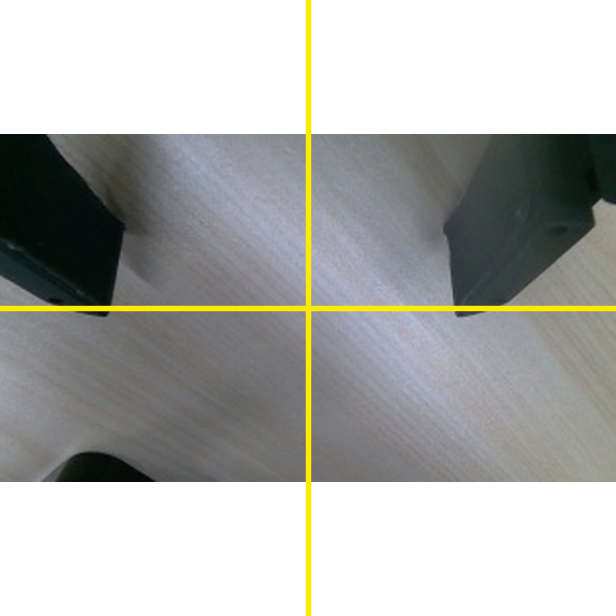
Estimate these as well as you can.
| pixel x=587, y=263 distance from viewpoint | 10.4 cm |
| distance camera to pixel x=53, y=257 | 7.4 cm |
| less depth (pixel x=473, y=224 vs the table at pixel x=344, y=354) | Pixel x=473, y=224 |
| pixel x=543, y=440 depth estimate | 13.3 cm |
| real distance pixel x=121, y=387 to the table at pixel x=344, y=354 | 6.7 cm |
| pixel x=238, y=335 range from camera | 11.7 cm |
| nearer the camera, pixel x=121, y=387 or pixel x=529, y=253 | Pixel x=529, y=253 |
